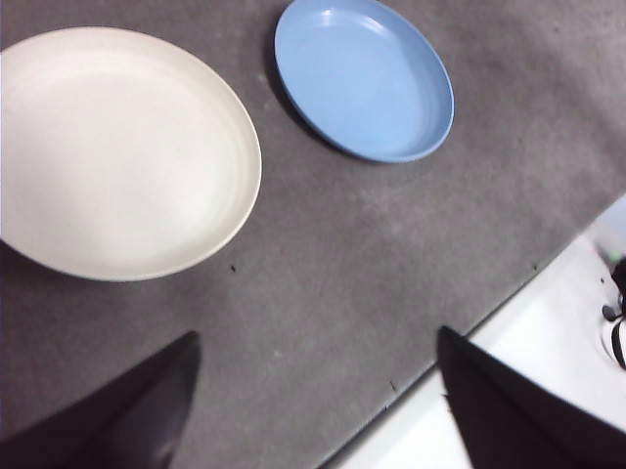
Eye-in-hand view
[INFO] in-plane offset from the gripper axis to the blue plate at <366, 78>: 1.9 inches right, then 2.4 inches up
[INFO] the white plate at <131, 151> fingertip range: 11.0 inches
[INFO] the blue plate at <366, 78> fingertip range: 15.8 inches
